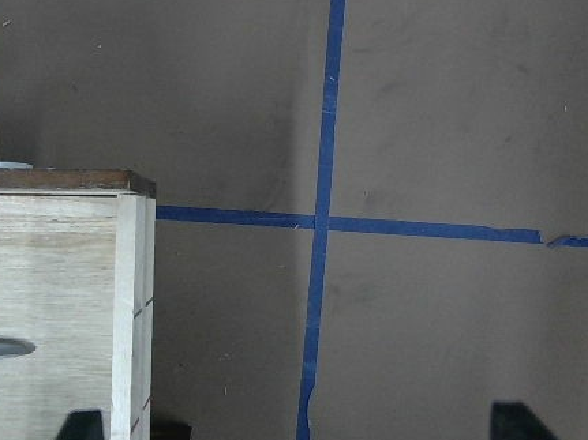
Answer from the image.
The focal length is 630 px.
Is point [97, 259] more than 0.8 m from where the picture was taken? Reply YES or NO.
NO
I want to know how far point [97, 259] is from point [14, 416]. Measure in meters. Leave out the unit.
0.093
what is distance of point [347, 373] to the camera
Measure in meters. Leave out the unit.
0.463
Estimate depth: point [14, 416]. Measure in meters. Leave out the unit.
0.328
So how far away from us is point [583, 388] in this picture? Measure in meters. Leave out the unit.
0.477
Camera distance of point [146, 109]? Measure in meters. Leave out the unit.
0.427
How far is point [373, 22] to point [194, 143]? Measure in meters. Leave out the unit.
0.147
